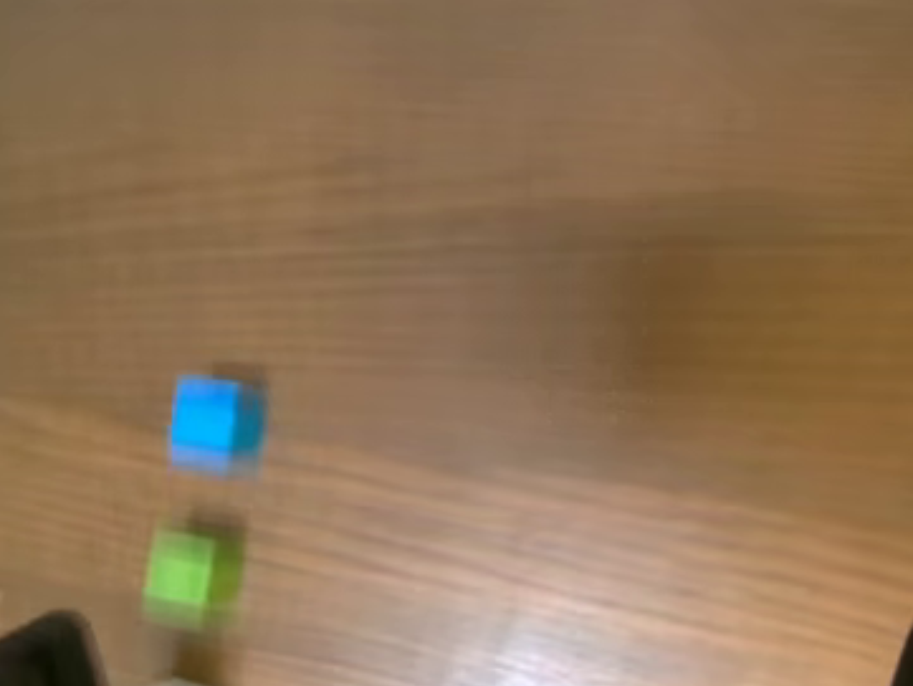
**Question:** Is a small leftward camera yaw a good way to centre the smaller green cube at pixel (x=196, y=558)?
A. no
B. yes
**Answer:** B

**Question:** To crop the smaller green cube at pixel (x=196, y=558) out of the photo while keeping the blue cube at pixel (x=218, y=421), which edge should you trim from: top or bottom?
A. bottom
B. top
**Answer:** A

